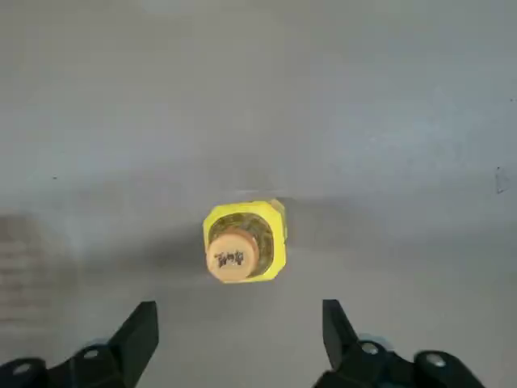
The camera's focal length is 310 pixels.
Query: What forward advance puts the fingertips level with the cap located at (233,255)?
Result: Around 1.2 in.
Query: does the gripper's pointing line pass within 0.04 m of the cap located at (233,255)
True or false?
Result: True.
